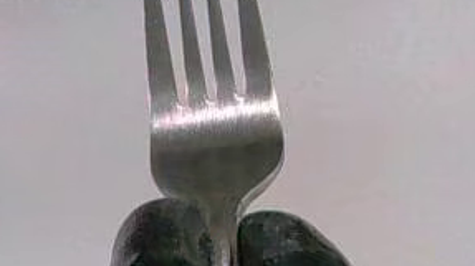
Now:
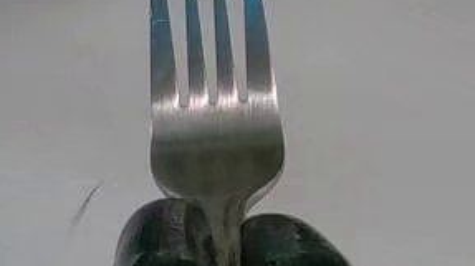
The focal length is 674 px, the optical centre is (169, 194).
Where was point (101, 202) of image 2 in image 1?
out of view
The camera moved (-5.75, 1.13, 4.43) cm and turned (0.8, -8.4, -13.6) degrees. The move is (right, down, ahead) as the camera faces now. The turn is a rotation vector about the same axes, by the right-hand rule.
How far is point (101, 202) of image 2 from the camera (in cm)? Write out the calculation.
Same point in image 1: out of view, so can't triangulate
Depth ≈ 25.9 cm
